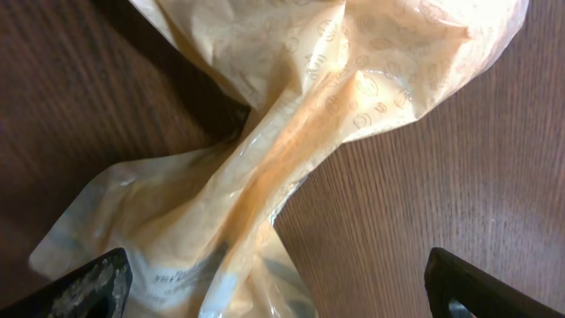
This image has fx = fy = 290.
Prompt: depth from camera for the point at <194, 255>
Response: 98 mm.

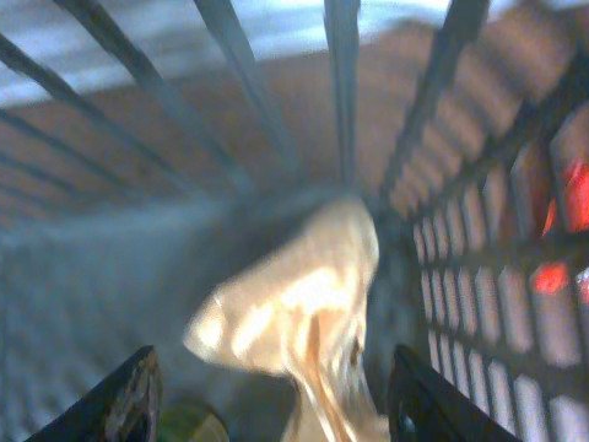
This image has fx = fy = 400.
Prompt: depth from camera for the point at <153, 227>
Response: 305 mm.

